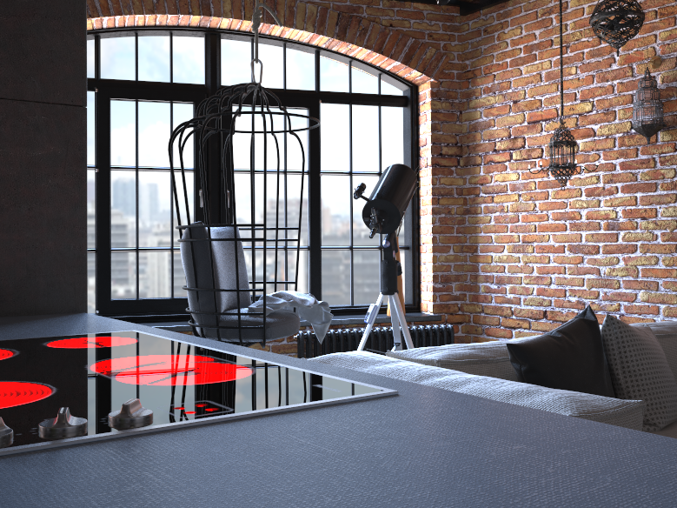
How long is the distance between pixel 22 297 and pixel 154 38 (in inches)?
1669

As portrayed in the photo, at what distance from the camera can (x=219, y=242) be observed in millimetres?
3483

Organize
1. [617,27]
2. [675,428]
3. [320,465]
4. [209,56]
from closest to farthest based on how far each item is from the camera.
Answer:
[320,465] < [675,428] < [617,27] < [209,56]

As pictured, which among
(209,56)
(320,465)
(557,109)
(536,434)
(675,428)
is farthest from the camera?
(209,56)

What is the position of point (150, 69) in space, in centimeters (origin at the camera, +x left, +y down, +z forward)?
(1015, -999, 4143)

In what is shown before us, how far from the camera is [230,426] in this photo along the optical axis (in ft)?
2.24

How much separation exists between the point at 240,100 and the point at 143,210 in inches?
1556

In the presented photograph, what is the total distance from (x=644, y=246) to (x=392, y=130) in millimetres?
39213

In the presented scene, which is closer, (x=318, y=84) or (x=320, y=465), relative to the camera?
(x=320, y=465)

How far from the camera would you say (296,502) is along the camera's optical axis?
48 centimetres

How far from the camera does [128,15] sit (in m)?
4.58

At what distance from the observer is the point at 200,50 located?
4199 centimetres

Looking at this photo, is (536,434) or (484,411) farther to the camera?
(484,411)

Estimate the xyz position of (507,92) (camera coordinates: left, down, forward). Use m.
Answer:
(-1.10, -1.05, 4.97)

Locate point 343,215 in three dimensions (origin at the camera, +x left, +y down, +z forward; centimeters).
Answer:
(-29, -216, 4288)

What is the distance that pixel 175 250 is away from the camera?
196 inches

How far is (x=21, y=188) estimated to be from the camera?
179cm

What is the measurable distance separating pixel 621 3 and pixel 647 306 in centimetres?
162

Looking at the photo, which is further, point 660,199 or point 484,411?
point 660,199

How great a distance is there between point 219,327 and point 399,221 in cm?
133

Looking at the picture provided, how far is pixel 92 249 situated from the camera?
15.8 feet

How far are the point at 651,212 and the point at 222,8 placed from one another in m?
2.81

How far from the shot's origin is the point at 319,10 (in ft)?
16.3
